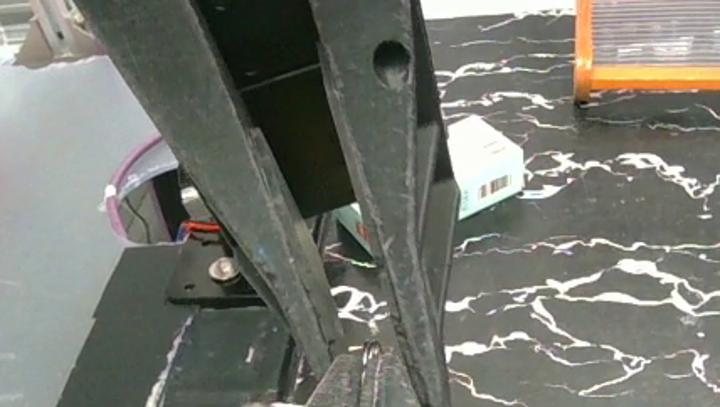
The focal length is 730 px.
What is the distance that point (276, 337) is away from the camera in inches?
15.98

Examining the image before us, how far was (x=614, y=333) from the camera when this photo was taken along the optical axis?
0.37 meters

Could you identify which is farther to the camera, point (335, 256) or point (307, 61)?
point (335, 256)

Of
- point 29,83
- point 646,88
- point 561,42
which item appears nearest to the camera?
point 646,88

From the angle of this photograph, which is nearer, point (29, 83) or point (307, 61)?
point (307, 61)

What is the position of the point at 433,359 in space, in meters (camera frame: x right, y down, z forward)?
(0.016, 0.035, 0.160)

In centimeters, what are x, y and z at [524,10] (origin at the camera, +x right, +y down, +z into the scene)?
(15.3, -17.7, 69.0)

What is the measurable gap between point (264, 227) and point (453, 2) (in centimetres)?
59.8

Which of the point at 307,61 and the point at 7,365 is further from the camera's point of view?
the point at 7,365

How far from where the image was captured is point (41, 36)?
0.77 metres

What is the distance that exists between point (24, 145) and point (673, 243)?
50.6 cm

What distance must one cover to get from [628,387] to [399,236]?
23.3cm

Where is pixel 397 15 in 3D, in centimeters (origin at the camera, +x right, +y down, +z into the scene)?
(0.8, -3.8, 15.4)

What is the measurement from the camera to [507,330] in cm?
38.0

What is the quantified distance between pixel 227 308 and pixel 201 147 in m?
0.28

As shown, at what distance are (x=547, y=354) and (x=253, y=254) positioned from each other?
9.65 inches

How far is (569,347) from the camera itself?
0.37 meters

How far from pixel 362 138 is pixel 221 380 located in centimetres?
26.2

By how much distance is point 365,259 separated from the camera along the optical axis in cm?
44.4

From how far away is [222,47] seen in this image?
17.5 centimetres

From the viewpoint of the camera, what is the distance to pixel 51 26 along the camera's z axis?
76.0 cm

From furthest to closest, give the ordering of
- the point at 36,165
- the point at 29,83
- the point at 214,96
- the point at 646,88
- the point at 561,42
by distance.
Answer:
the point at 29,83, the point at 561,42, the point at 36,165, the point at 646,88, the point at 214,96

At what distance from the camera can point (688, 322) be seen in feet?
1.20
